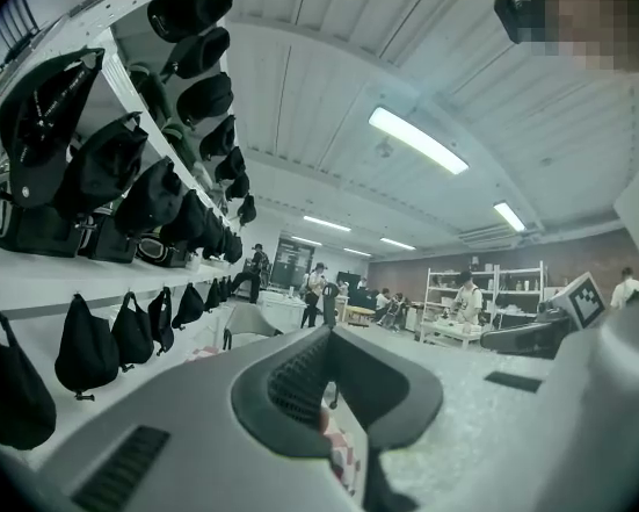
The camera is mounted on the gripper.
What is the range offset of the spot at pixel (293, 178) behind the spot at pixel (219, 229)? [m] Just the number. 2.19
